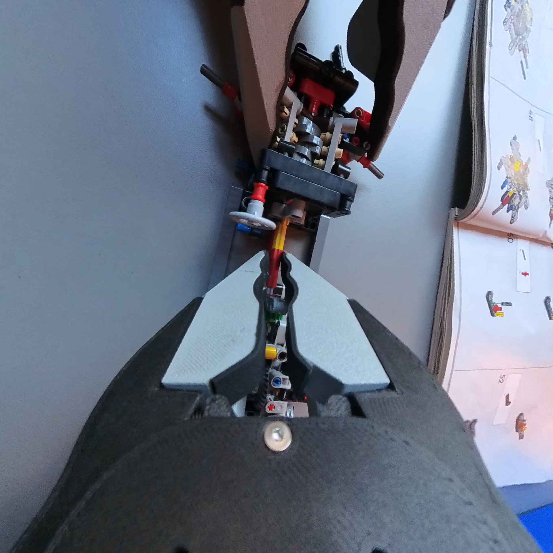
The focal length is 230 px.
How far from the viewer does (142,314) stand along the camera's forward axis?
0.480 ft

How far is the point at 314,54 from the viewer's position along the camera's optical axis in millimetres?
161

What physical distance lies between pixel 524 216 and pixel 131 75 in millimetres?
313

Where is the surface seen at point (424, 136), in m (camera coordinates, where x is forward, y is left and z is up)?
(0.190, -0.121, 0.114)

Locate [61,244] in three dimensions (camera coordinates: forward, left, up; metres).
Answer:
(0.132, 0.123, 0.018)

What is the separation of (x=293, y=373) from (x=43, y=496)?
0.187 meters

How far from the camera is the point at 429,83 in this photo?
0.187 metres

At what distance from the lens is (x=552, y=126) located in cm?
21.9

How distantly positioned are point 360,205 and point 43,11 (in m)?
0.213

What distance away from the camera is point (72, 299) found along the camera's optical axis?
0.136 metres

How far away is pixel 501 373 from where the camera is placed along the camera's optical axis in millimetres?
214

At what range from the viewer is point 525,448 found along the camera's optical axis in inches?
9.63

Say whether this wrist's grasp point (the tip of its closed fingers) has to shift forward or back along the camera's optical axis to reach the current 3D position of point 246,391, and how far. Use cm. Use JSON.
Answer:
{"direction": "back", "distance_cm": 7.8}

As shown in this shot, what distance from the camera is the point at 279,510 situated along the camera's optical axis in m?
0.040

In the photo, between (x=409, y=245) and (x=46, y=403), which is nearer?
(x=46, y=403)

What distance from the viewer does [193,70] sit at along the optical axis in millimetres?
142

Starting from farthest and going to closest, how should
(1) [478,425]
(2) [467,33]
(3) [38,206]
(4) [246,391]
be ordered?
1. (1) [478,425]
2. (2) [467,33]
3. (3) [38,206]
4. (4) [246,391]

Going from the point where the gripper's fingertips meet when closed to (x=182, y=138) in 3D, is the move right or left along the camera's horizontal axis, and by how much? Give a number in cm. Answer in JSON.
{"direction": "left", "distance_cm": 5.8}

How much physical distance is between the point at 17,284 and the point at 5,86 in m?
0.103

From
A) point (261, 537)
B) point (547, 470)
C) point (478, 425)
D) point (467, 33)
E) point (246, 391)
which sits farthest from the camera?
point (547, 470)

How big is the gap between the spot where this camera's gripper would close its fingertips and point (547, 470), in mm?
394

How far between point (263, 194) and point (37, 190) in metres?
0.125

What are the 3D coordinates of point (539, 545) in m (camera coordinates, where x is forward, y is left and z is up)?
(0.227, -0.257, -0.262)

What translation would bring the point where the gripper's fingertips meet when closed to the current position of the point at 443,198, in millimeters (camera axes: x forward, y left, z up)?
(48, -145, 53)

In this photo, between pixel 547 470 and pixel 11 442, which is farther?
pixel 547 470

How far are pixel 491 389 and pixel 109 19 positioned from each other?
393 millimetres

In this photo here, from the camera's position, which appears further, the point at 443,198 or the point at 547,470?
the point at 547,470
